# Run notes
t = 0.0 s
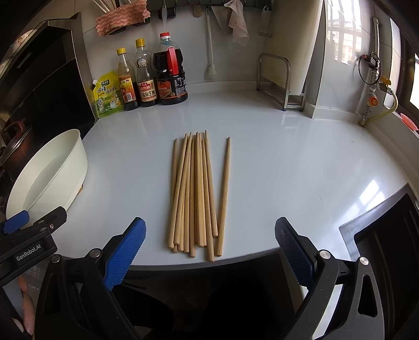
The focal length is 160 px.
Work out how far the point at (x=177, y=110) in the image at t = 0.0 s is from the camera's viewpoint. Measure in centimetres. The camera is 45.4 centimeters from the point at (x=177, y=110) in the image at t = 0.0 s.
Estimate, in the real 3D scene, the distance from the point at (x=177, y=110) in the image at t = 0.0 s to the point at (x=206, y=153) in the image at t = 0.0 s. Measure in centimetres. They're about 24.5 centimeters apart.
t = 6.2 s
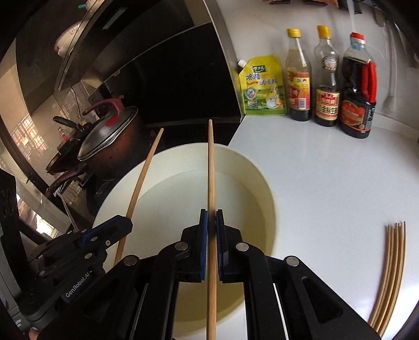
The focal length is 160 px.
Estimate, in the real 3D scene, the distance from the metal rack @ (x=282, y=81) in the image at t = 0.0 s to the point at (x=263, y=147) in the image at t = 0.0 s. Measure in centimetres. My estimate is 27.6 centimeters.
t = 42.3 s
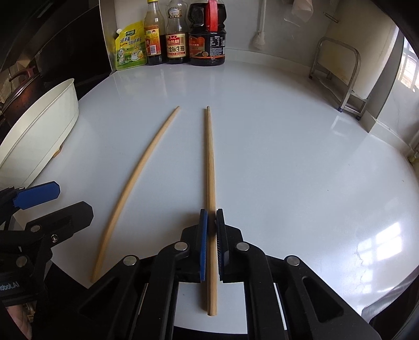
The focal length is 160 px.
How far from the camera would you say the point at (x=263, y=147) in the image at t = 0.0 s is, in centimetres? 30.5 centimeters from the camera.
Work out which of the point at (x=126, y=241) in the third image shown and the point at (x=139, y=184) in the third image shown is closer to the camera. The point at (x=126, y=241) in the third image shown sits closer.
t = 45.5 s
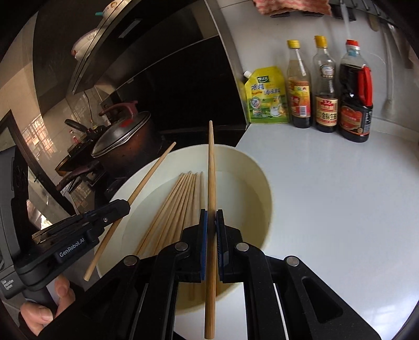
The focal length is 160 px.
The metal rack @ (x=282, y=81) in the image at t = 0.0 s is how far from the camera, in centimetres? About 38.9 centimeters.
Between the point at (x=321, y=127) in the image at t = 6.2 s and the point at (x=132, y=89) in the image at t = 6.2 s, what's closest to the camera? That's the point at (x=321, y=127) in the image at t = 6.2 s.
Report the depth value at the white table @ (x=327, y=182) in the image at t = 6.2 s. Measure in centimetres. Looks like 23.1 centimeters.
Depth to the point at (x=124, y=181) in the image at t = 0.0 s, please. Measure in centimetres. Its depth is about 26.3 centimeters.
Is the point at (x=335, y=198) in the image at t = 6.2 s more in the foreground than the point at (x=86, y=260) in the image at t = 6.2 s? No.
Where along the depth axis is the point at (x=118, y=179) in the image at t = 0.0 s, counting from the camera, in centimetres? That's 26.8 centimeters.
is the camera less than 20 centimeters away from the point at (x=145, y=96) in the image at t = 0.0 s No.
